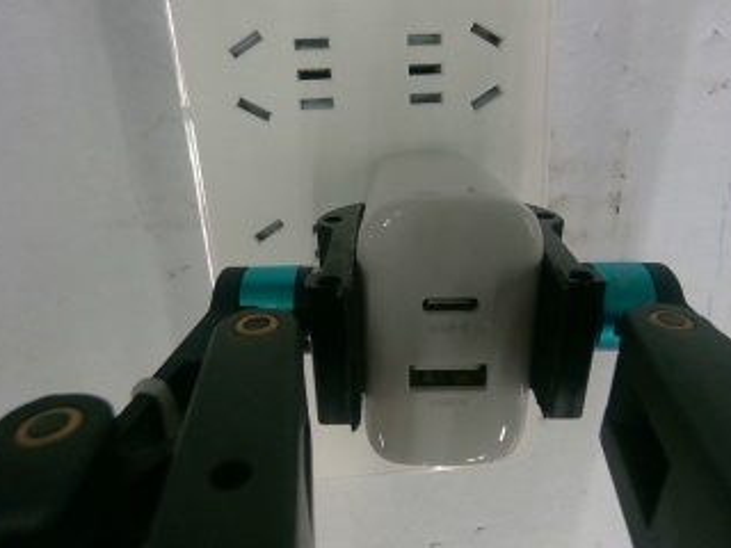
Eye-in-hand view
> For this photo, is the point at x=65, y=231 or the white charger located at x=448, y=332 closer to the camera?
the white charger located at x=448, y=332
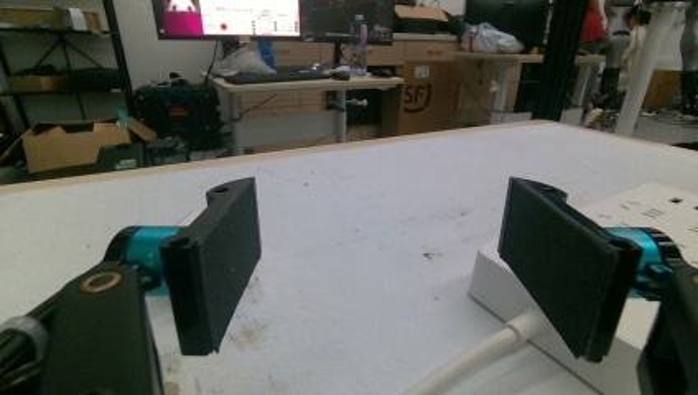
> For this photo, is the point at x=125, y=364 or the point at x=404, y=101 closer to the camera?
the point at x=125, y=364
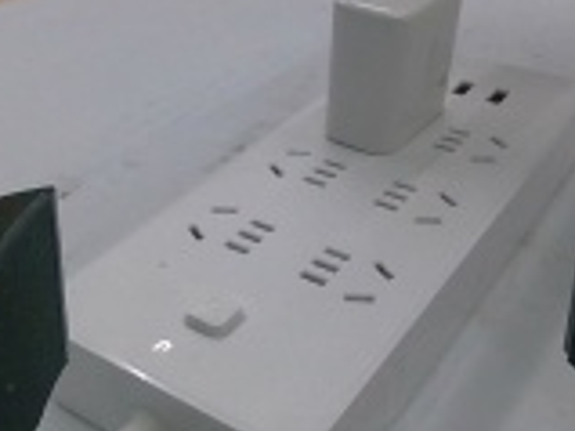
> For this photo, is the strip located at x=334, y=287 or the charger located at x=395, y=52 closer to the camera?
the strip
